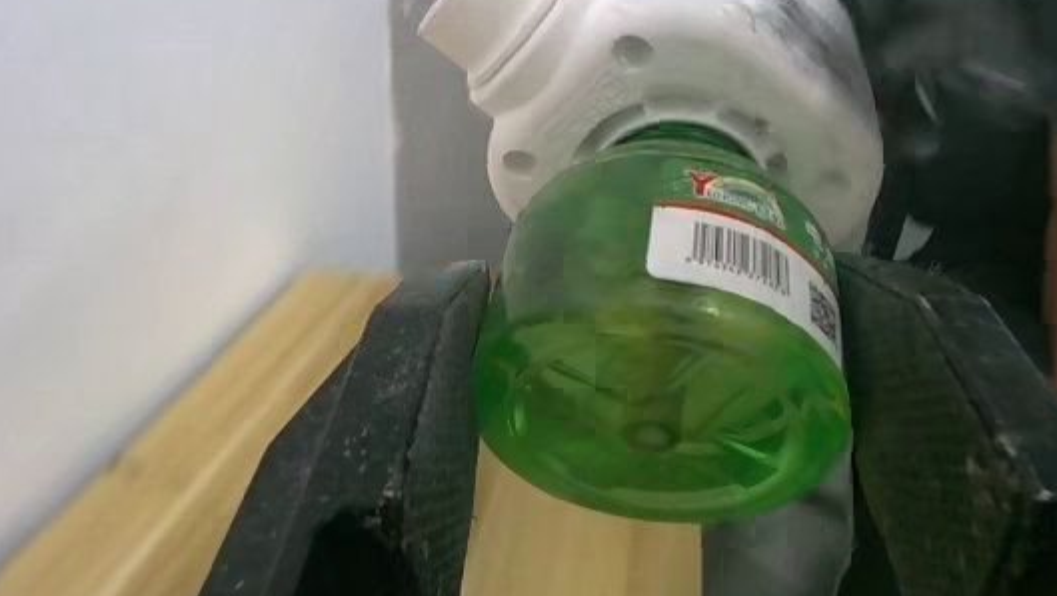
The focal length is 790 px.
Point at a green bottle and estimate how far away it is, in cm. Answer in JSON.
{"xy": [660, 377], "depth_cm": 8.1}
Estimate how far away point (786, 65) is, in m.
0.106
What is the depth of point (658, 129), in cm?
10.8
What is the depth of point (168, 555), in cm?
33.4
